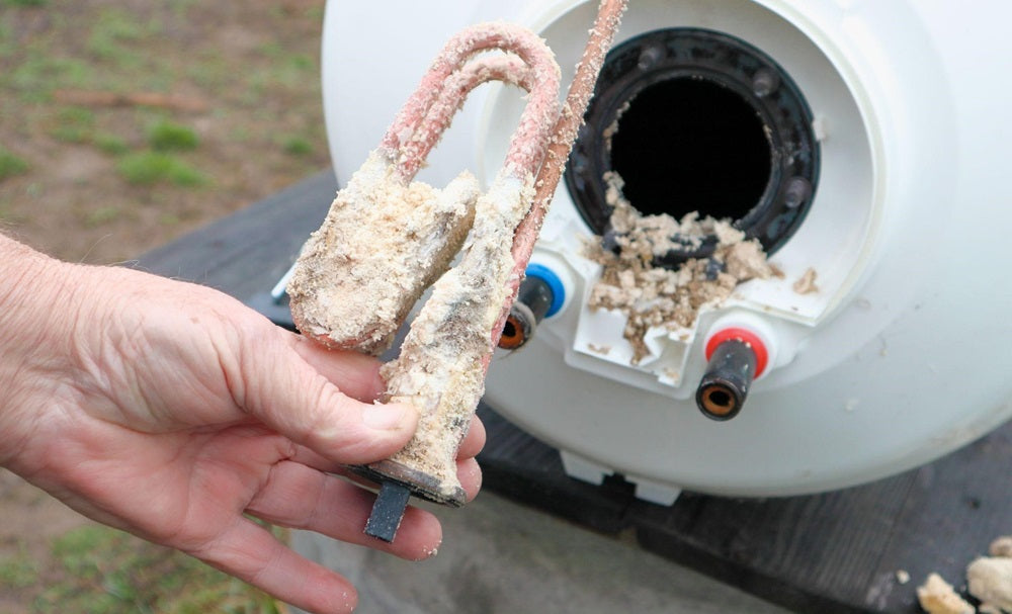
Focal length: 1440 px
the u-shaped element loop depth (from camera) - 0.645 m.
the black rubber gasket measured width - 0.120 m.
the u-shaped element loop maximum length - 0.168 m.
